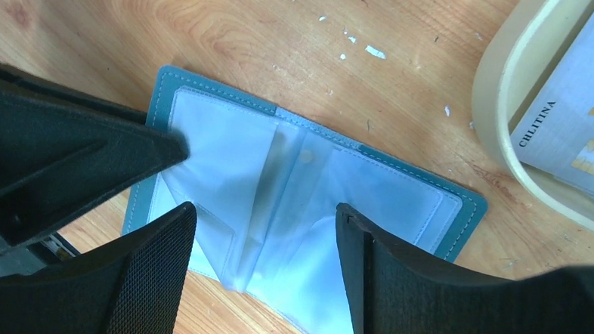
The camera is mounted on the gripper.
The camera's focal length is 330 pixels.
[request] A crop window starts centred on the image; to bring it closer to the beige tray at (494, 133), should it slide left or right?
[reply] right
[request] Measuring sideways from the whitish-grey credit card at (565, 140), which edge of the frame, right or left, could a ruler reach only in the longest distance?
[reply] left
